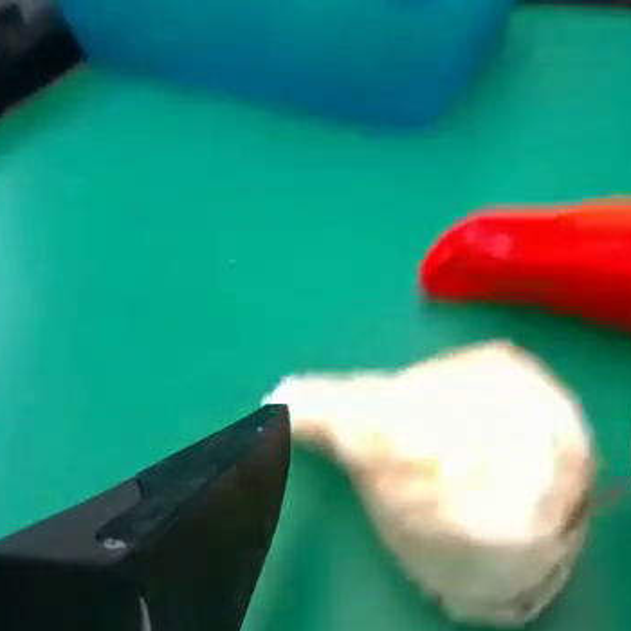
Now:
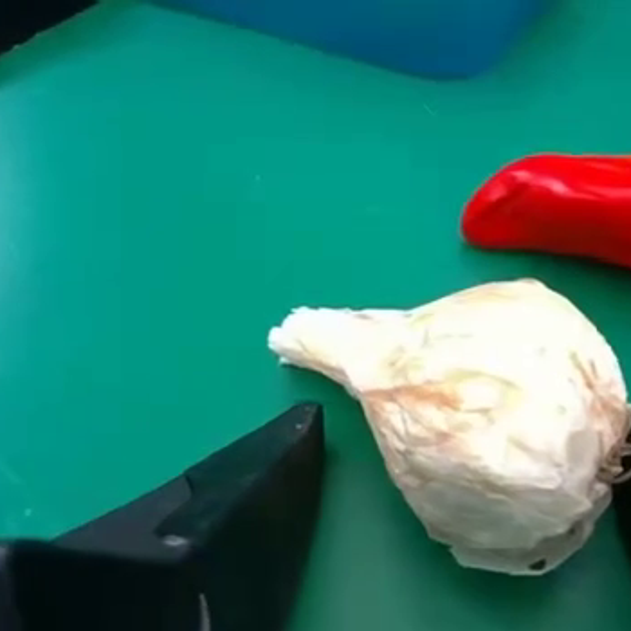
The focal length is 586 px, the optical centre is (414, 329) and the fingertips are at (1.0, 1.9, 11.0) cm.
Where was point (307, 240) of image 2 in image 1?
[277, 303]
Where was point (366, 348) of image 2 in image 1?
[352, 418]
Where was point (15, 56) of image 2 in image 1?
out of view
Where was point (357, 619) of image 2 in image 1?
out of view
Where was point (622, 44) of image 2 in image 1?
[566, 85]
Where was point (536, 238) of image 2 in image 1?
[490, 293]
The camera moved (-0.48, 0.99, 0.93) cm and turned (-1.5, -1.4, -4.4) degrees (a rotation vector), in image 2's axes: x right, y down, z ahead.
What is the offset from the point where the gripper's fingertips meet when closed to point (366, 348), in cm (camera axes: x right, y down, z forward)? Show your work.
Same point in image 1: (352, 418)
Lens distortion: small
Without the rotation = (352, 418) rotated by (1.5, 1.4, 4.4) degrees = (361, 398)
Disparity in y = 398 - 348 = 50 px
Pixels from centre = 398 - 329 = 69 px
Depth = (focal length * move down - pixels from centre * move ahead) / disparity = (586 * 0.99 - 69 * 0.93) / 50 = (580.14 - 64.17) / 50 = 515.97 / 50 = 10.3 cm
Right of the camera = (x - centre x) * depth / focal length = (366 - 414) * 10.3 / 586 = -0.8 cm
Down from the camera = (y - centre y) * depth / focal length = (348 - 329) * 10.3 / 586 = 0.3 cm
From the fingertips = (right, down, depth) - fingertips = (-0.8, 0.3, 10.3) - (1.0, 1.9, 11.0) = (-1.8, -1.6, -0.7) cm
Is that point where the fingertips would close? maybe
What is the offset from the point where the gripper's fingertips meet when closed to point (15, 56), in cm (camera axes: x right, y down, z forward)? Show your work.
Same point in image 1: out of view, so can't triangulate
Depth by eye ≈ 22.3 cm
Right of the camera ≈ -15.4 cm
Down from the camera ≈ -10.6 cm
From the fingertips = (right, down, depth) - fingertips = (-15.4, -10.6, 22.3) - (1.0, 1.9, 11.0) = (-16.4, -12.5, 11.3) cm
Is that point where the fingertips would close? no
